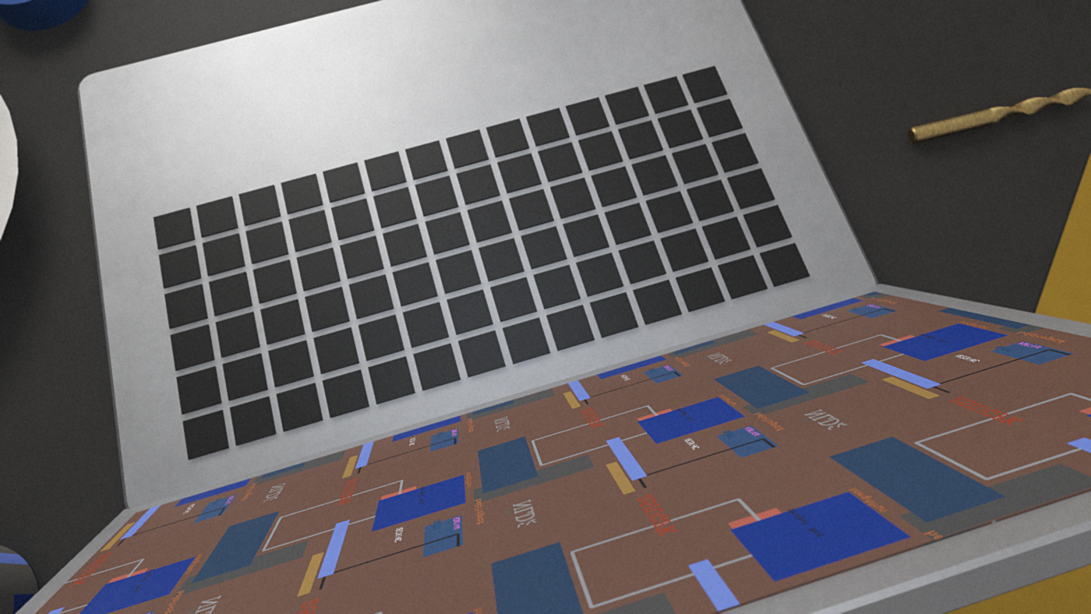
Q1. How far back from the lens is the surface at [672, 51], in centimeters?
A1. 37.5

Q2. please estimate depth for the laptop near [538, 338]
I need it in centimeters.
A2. 32.7

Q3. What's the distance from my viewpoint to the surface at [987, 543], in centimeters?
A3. 13.8

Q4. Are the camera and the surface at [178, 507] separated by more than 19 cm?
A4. Yes

